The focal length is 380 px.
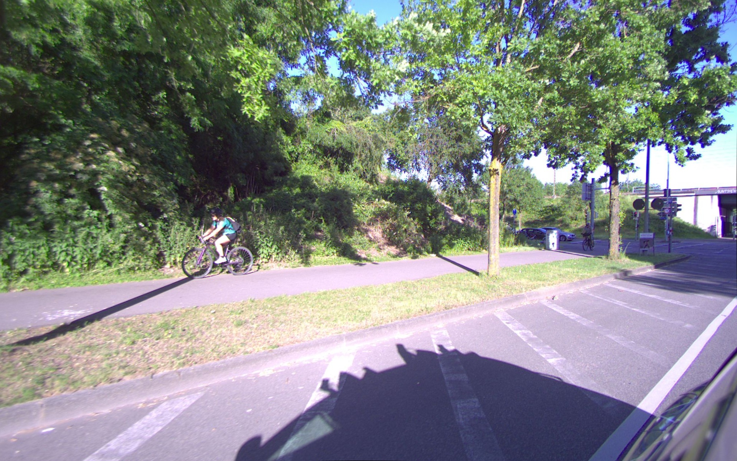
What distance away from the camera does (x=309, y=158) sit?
19.4m

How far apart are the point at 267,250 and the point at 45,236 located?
550 centimetres

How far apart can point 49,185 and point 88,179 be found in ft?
3.00

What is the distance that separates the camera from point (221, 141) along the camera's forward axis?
52.6 ft

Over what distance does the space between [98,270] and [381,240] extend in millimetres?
10376

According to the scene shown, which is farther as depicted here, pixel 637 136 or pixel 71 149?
pixel 637 136

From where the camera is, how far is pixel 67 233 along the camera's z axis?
8206 mm

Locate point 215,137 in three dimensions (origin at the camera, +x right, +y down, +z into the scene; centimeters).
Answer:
(-632, -364, 1626)

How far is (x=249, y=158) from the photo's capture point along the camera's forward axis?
16.5 meters

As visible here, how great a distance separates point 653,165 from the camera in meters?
19.9

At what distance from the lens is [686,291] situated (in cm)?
921

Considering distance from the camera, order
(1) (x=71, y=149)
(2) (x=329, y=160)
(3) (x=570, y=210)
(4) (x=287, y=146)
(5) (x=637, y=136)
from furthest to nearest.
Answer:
1. (3) (x=570, y=210)
2. (2) (x=329, y=160)
3. (4) (x=287, y=146)
4. (5) (x=637, y=136)
5. (1) (x=71, y=149)

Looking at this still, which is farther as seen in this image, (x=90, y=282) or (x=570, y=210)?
(x=570, y=210)

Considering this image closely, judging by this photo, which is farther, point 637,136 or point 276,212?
point 637,136

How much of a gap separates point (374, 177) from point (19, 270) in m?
17.1

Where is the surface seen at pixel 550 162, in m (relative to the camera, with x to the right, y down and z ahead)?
(10.25, -3.35, 20.90)

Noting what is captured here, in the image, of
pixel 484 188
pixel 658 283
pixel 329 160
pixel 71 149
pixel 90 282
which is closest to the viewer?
pixel 90 282

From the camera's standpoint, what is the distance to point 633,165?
15.6 m

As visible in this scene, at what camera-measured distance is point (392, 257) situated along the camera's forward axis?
14070 mm

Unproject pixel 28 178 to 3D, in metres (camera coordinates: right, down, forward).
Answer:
(-7.26, -1.00, 8.26)

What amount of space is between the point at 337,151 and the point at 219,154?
6605mm

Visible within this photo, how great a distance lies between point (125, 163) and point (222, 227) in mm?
2798

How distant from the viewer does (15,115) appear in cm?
1479
